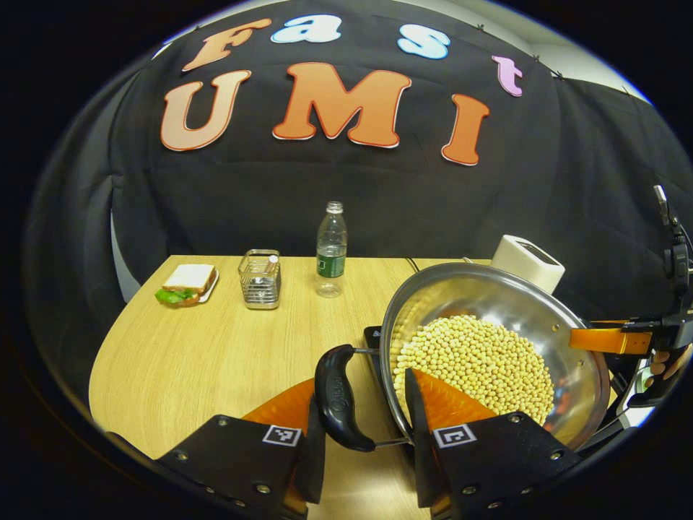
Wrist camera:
Between point (447, 297) and the light wooden counter located at (193, 361), the one that comes first in depth is point (447, 297).
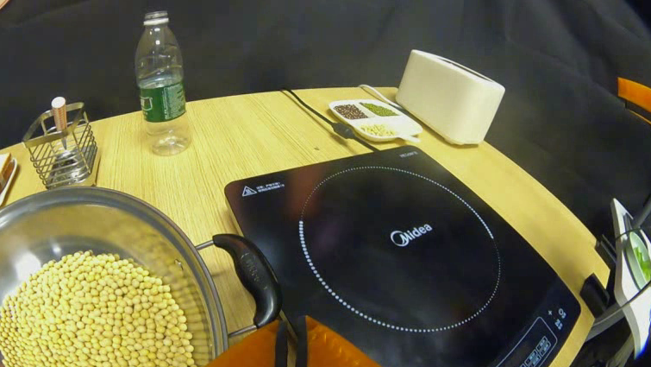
Between the divided dish located at (374, 118) and the induction cooktop located at (397, 256), the one that comes first in depth is the induction cooktop.
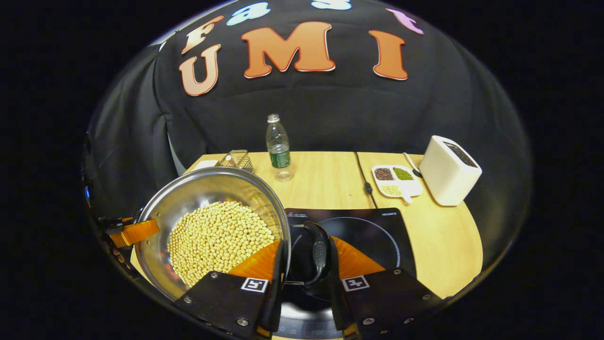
Between the cooktop located at (373, 231) and point (270, 213), the one that comes first in depth is point (270, 213).
